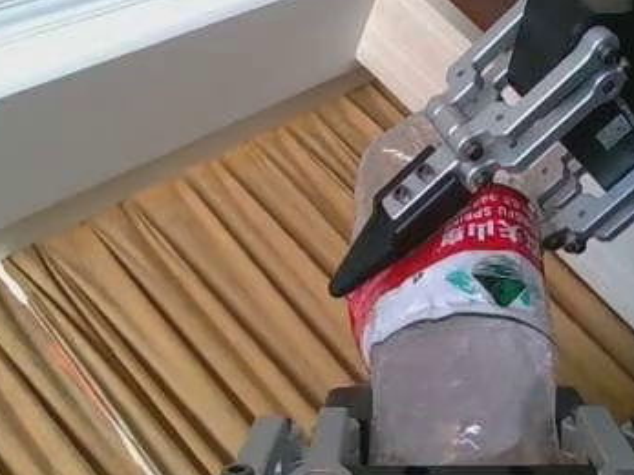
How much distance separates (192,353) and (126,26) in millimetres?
1032

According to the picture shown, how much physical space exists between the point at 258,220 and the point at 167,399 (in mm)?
760

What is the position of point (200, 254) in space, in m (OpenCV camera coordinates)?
(-0.403, 0.062, 2.614)

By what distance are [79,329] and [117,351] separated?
13.5 centimetres

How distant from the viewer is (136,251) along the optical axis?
2567 millimetres

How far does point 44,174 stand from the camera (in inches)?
83.83

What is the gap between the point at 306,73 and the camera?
2.671 m

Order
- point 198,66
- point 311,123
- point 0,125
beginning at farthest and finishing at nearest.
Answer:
1. point 311,123
2. point 198,66
3. point 0,125

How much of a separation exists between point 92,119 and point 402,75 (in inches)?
43.13

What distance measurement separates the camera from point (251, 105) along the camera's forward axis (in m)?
2.586

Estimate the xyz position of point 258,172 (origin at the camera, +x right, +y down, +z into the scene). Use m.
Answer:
(-0.220, -0.252, 2.865)

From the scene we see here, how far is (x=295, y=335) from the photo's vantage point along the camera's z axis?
2515 mm

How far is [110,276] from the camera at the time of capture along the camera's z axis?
249.2cm

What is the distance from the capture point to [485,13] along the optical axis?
2.153 meters

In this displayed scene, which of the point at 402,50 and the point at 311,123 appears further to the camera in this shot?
the point at 311,123

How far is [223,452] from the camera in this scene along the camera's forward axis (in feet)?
7.354

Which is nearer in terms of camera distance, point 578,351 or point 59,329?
point 59,329

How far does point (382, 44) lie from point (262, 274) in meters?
0.934

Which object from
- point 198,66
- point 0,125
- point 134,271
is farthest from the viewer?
point 134,271

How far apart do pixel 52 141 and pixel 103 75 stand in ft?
0.807

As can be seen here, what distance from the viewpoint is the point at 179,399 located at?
2.307 meters

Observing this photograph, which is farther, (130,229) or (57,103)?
(130,229)

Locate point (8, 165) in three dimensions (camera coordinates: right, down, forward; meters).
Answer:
(-0.795, -0.188, 1.993)
